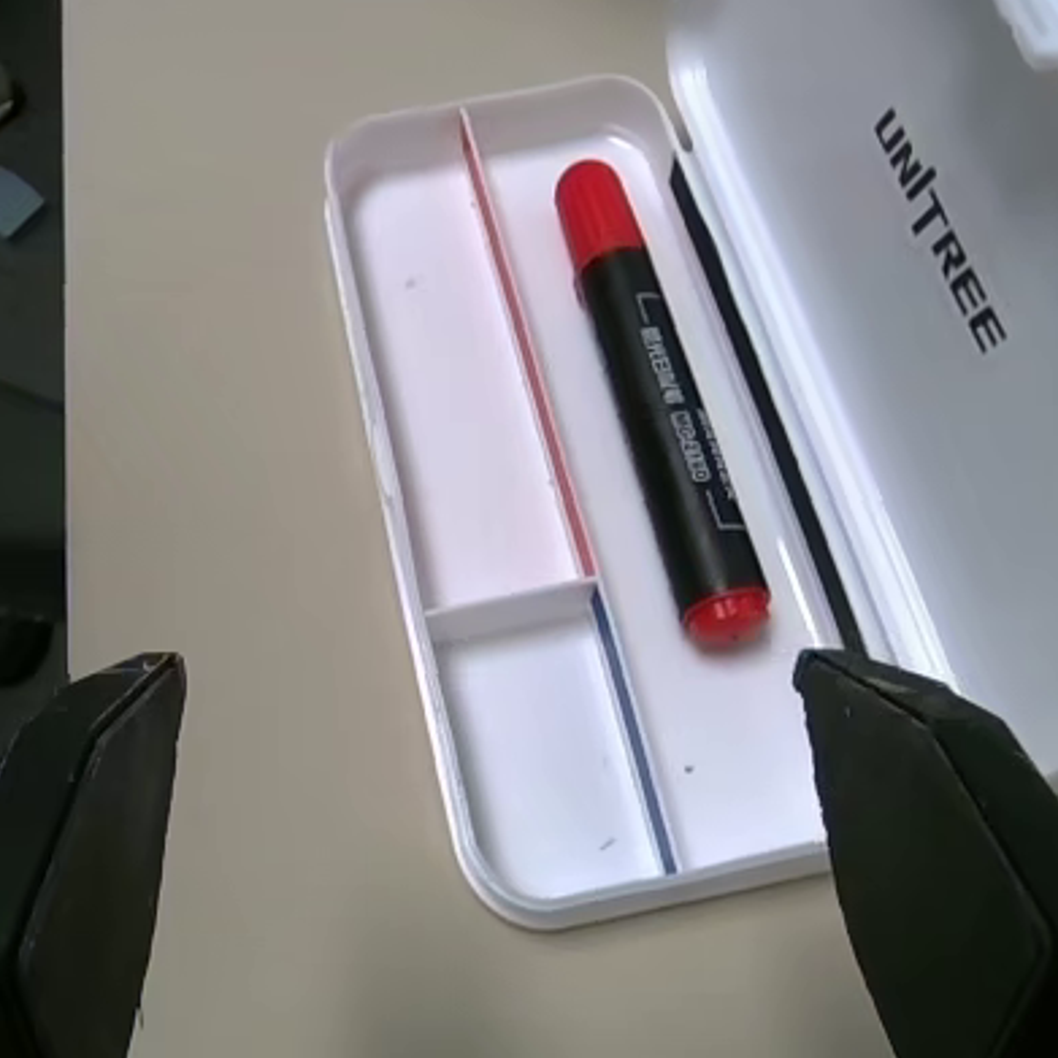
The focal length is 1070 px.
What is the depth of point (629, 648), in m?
0.222
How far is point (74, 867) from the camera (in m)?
0.087
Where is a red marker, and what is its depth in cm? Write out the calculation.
Position in the image: (658, 399)
Endpoints: (620, 418), (695, 396)
Size in the image = sqrt((695 - 620)**2 + (418 - 396)**2) = 78 px
Actual size ~ 1.6 cm
Depth = focal length * actual size / size in the image = 1070 * 1.6 / 78 = 21.9 cm
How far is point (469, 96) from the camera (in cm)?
28.5
